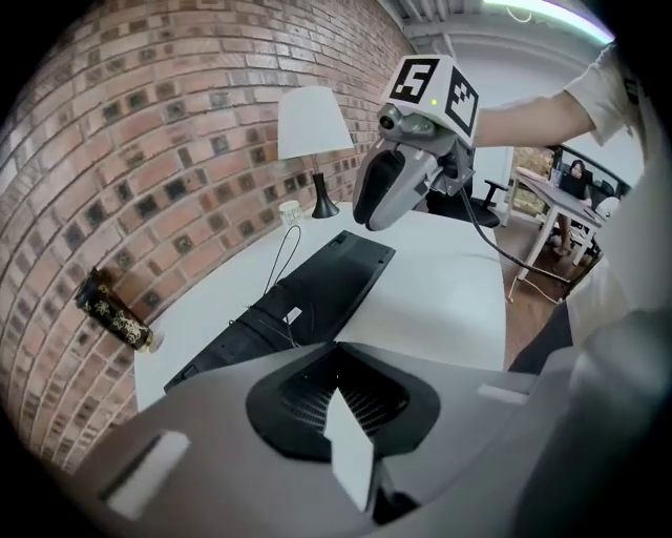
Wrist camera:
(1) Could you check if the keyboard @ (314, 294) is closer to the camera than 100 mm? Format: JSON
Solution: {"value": false}
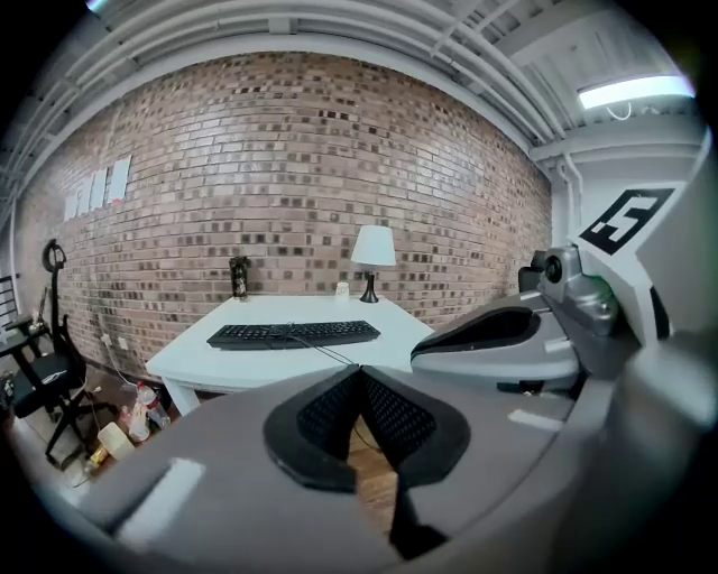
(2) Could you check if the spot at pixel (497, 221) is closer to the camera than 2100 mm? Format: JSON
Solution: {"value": true}
